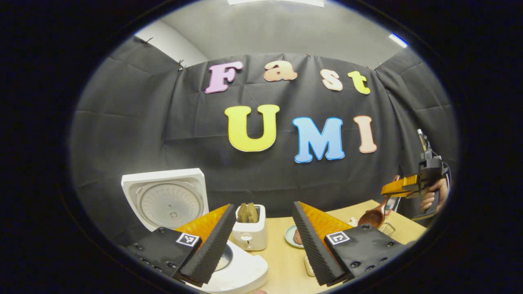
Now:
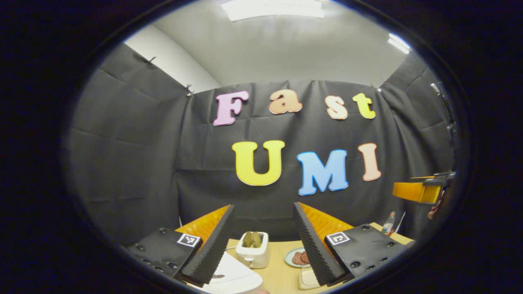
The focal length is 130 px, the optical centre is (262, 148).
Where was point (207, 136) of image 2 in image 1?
[198, 103]
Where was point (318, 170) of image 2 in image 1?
[314, 137]
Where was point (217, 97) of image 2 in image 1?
[210, 68]
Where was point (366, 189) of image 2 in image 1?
[363, 162]
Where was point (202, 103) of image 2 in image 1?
[194, 75]
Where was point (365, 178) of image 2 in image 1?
[361, 150]
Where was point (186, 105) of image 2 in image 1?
[178, 78]
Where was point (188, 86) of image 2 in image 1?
[180, 61]
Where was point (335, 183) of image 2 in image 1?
[331, 152]
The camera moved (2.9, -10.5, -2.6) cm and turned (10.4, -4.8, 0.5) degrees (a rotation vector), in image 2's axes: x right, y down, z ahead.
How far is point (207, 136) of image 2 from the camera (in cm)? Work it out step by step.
In image 1: (198, 103)
Lens distortion: too large to triangulate
Depth by eye ~ 99.8 cm
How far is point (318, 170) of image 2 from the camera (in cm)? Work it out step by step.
In image 1: (314, 137)
Lens distortion: too large to triangulate
Depth by eye ~ 77.6 cm
